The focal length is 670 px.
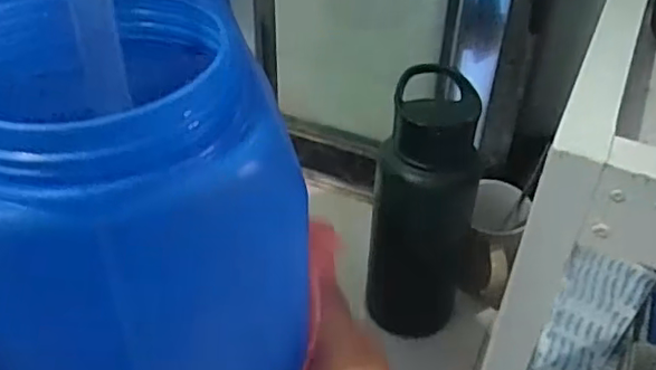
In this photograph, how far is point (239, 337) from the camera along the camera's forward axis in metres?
0.331

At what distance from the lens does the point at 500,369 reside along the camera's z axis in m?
0.409

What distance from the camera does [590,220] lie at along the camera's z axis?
12.69 inches

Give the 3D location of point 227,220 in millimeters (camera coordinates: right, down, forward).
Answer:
(-41, 15, 274)

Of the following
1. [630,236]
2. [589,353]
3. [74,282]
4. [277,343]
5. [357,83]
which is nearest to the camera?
[74,282]

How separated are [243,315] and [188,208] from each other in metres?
0.079

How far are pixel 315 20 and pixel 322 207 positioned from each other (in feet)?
0.687

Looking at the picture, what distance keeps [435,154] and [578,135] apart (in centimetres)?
22.5

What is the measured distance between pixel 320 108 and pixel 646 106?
1.317 ft

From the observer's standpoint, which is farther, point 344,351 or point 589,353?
point 589,353

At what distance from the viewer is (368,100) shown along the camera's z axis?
0.726 metres

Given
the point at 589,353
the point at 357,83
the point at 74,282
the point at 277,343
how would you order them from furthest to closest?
the point at 357,83, the point at 589,353, the point at 277,343, the point at 74,282

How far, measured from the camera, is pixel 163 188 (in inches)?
9.72

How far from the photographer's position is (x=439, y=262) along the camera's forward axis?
0.599 metres

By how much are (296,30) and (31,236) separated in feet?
1.685

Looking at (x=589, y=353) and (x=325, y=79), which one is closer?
(x=589, y=353)

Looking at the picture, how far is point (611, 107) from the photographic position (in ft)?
1.103

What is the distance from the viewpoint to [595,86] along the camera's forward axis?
352 millimetres

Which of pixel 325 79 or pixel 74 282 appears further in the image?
pixel 325 79

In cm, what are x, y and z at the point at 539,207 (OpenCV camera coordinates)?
(10.5, 1.1, 33.2)

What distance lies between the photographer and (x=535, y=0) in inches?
23.56

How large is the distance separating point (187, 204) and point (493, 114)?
481 millimetres

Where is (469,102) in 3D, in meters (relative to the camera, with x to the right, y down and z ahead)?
(0.115, -0.067, 0.543)
